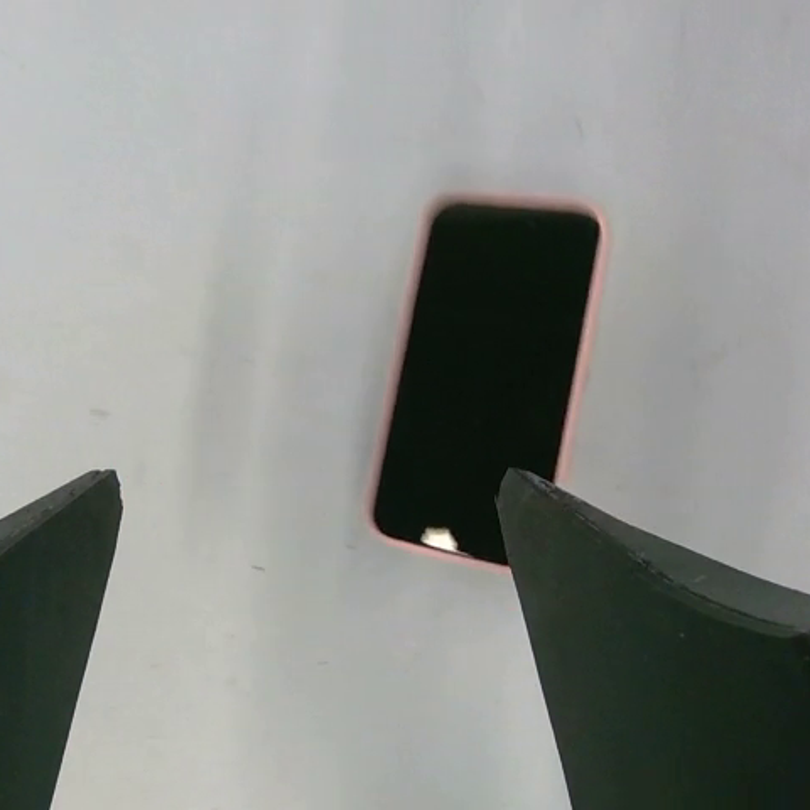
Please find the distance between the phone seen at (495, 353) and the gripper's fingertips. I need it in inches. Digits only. 5.8
